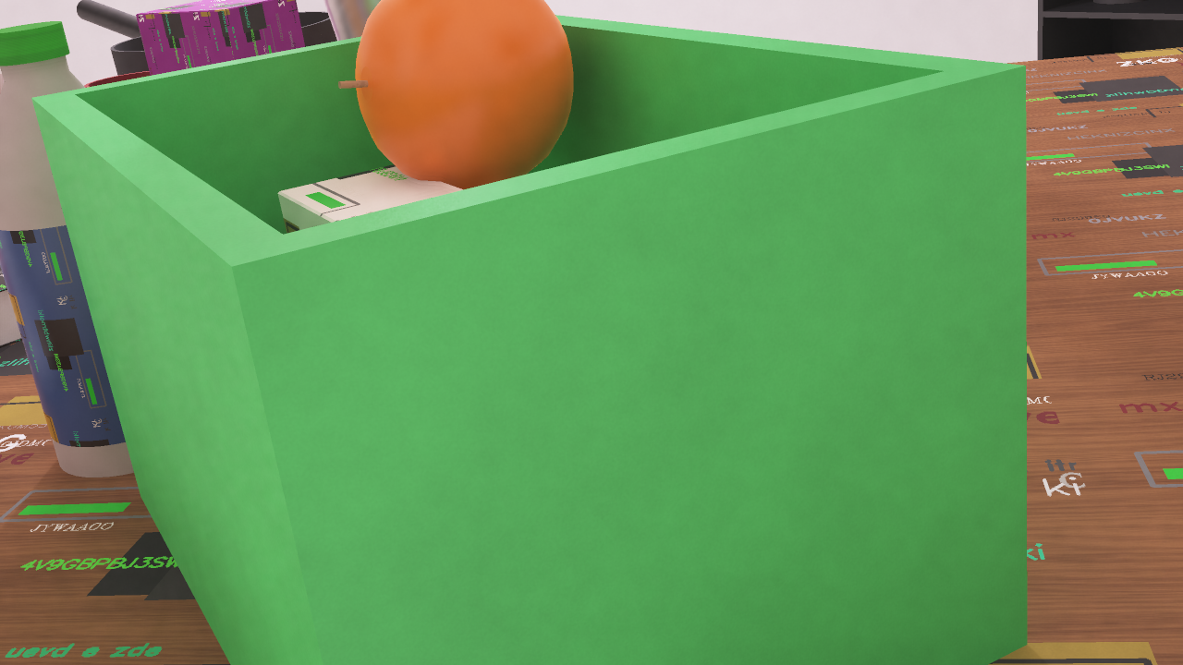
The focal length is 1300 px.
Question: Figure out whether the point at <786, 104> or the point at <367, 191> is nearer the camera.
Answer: the point at <786, 104>

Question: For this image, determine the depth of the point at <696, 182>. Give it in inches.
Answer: 11.1 inches

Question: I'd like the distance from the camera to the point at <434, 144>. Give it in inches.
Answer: 17.8 inches

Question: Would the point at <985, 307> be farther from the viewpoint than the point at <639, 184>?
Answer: yep

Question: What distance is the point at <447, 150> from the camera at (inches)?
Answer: 17.8 inches

